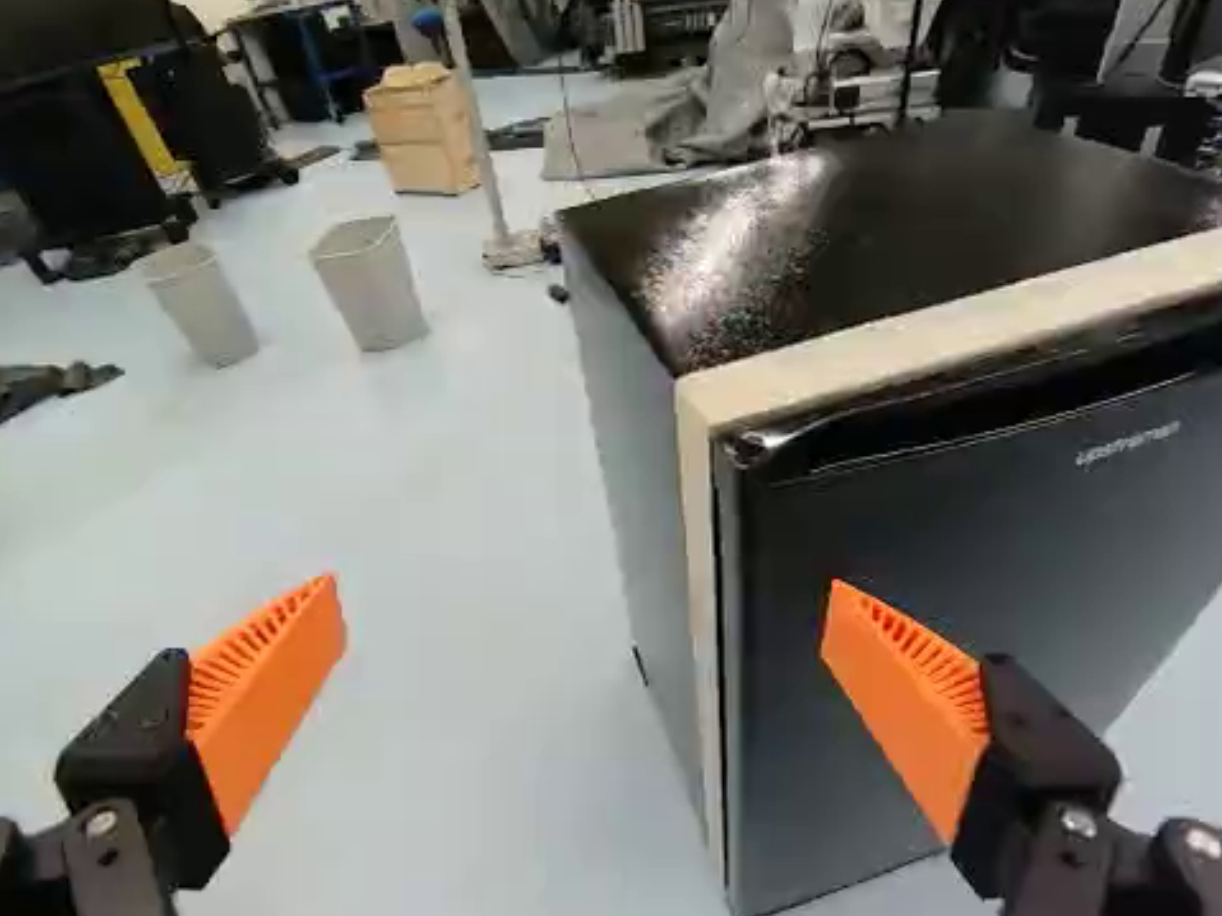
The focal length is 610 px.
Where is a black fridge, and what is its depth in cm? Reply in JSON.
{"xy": [1080, 371], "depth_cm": 32.0}
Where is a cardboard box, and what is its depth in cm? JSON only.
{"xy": [417, 108], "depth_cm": 314.6}
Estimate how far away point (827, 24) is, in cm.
212.5
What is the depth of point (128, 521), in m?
1.644
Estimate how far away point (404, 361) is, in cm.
208.8
